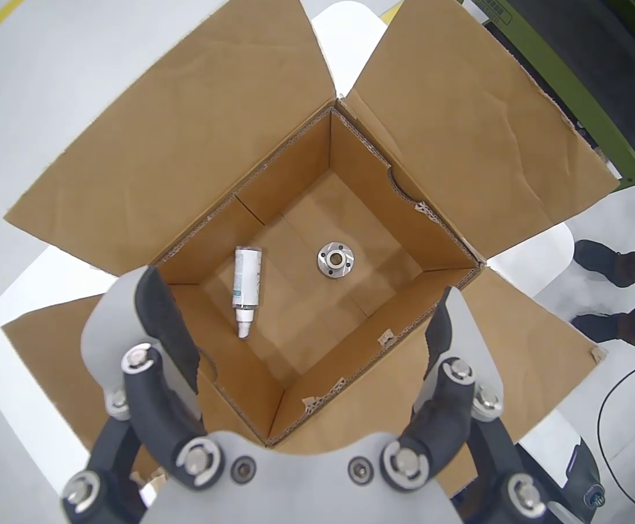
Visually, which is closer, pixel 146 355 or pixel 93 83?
pixel 146 355

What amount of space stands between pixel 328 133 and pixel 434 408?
34.7 centimetres

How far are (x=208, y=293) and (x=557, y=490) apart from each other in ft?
3.228

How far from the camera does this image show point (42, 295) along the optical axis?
0.472 m

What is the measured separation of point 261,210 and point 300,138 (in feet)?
0.396

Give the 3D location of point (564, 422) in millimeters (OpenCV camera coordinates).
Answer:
(672, 431, 702)

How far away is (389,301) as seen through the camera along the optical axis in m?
0.443

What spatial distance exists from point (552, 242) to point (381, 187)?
0.311 meters

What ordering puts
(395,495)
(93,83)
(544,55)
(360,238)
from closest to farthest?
(395,495), (360,238), (544,55), (93,83)

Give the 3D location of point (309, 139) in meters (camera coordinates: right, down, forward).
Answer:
(-0.009, -0.145, 0.331)

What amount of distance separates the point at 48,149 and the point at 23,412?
0.803 meters

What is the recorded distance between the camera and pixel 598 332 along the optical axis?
3.295 feet

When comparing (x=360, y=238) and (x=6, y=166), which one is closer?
(x=360, y=238)

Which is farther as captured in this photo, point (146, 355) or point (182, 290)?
point (182, 290)

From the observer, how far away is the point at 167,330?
0.306ft

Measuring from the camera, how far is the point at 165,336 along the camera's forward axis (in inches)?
3.53

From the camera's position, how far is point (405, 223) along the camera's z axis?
388 millimetres

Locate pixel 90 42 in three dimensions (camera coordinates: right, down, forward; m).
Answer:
(-0.729, -0.711, 0.813)

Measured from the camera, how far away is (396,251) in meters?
0.457

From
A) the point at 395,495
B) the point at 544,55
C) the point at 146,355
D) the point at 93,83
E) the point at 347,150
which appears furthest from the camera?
the point at 93,83

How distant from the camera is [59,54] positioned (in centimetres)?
80.0

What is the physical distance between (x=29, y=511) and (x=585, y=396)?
2316 millimetres

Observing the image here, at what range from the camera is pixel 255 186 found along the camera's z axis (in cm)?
32.6
